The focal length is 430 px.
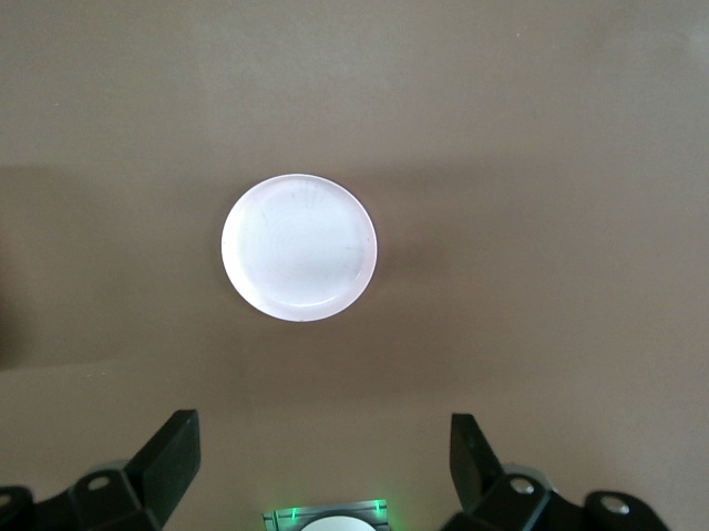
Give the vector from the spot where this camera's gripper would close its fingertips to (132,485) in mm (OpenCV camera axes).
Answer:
(-48, -3, -52)

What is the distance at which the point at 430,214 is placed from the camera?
527 mm

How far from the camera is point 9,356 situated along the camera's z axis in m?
0.561

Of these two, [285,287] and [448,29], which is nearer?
[448,29]

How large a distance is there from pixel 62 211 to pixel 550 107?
584 millimetres

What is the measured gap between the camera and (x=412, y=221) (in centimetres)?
52.9

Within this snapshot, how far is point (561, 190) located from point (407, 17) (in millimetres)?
273

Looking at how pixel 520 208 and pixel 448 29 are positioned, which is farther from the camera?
pixel 520 208

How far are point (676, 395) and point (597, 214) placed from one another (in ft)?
1.089

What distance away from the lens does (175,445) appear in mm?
129

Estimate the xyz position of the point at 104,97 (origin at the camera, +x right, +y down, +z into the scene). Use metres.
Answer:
(-0.276, -0.186, 0.464)

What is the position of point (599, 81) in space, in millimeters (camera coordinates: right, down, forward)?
(277, -214, 486)

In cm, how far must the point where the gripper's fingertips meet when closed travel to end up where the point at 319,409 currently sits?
47.5

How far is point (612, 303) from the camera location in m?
0.583

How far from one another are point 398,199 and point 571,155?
8.45 inches

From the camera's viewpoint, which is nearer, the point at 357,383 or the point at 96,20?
the point at 96,20

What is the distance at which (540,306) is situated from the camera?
0.579 metres

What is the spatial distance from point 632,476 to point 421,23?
2.458 ft

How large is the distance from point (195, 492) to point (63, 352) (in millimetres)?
288

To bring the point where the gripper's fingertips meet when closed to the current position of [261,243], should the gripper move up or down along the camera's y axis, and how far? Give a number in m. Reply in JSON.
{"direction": "up", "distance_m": 0.089}

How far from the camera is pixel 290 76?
0.467 m

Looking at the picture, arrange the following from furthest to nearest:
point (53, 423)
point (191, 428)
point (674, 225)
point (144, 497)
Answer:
point (53, 423) → point (674, 225) → point (191, 428) → point (144, 497)

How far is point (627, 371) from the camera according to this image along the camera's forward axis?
62.2 cm

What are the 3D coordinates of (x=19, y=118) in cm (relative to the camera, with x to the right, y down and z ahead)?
(-37.1, -16.3, 46.6)

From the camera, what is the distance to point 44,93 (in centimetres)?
45.9

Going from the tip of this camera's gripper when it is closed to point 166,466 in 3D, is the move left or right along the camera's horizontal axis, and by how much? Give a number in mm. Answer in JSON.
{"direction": "left", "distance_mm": 44}

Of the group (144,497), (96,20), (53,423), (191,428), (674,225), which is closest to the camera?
(144,497)
